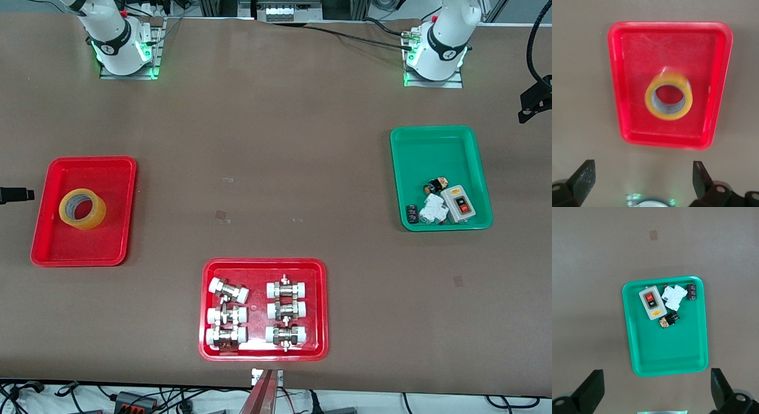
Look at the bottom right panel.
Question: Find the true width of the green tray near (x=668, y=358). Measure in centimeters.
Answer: About 26.7 centimeters across.

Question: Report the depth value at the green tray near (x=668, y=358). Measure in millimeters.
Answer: I'd say 650 millimeters.

